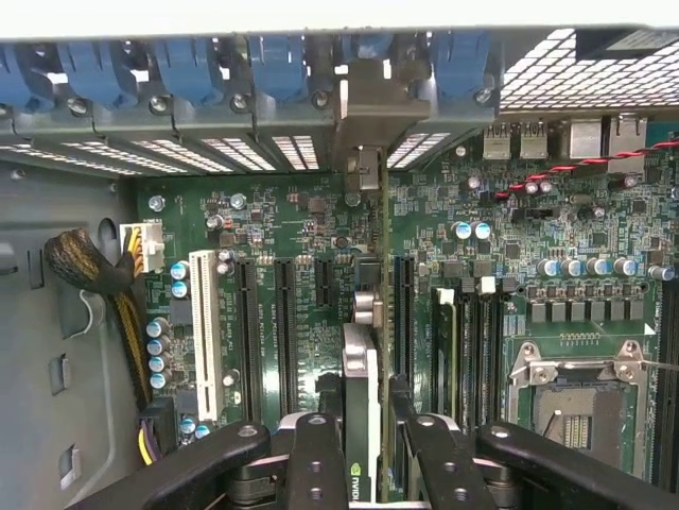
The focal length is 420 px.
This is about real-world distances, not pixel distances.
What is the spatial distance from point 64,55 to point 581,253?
23.1 centimetres

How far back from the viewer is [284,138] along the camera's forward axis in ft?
0.401

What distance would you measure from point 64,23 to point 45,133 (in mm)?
54

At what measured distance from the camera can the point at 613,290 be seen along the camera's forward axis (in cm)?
21.9

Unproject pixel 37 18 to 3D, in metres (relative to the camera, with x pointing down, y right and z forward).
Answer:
(-0.036, -0.045, 0.062)

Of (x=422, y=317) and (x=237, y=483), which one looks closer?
(x=237, y=483)

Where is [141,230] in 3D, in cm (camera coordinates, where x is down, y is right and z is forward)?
(-1.4, -9.1, 19.2)

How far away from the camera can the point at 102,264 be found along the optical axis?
153 millimetres

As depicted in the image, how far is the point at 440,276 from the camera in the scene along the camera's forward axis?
21.8cm

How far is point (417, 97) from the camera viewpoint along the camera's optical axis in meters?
0.104

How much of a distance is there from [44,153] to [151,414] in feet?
0.440

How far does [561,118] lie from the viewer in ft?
0.605

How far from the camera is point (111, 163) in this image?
15.7 centimetres

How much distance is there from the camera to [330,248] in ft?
0.709

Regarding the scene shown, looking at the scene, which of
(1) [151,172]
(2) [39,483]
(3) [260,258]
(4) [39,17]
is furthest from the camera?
(3) [260,258]

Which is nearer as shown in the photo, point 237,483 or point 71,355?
point 237,483

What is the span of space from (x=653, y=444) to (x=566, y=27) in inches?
10.03

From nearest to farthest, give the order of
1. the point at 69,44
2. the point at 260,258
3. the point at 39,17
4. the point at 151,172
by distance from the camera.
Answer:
the point at 39,17, the point at 69,44, the point at 151,172, the point at 260,258

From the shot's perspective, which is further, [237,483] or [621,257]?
[621,257]

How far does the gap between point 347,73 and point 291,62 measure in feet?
0.058

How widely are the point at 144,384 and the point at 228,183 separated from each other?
112mm

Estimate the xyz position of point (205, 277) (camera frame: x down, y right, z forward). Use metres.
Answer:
(0.009, -0.065, 0.203)

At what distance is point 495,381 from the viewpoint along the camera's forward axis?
0.727ft
